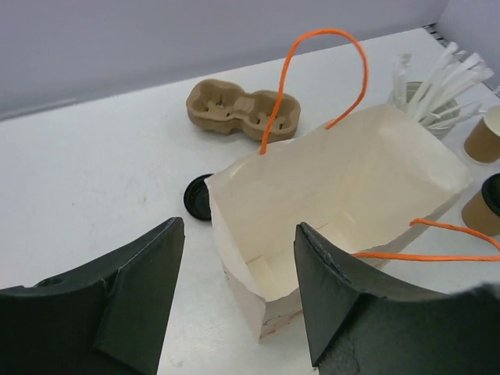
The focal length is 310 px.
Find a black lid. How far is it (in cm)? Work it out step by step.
Position in the image: (197, 203)
Opposite edges: (196, 218), (198, 177)
Apparent size = sqrt((198 - 196)^2 + (218 - 177)^2) = 41 px
Physical size ≈ 7.5 cm
Depth = focal length * physical size / apparent size = 310 * 7.5 / 41 = 56.7 cm
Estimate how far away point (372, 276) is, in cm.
8.2
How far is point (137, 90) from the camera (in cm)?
70.3
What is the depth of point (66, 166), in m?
0.592
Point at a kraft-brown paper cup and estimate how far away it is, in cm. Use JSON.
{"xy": [481, 144], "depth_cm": 56.2}
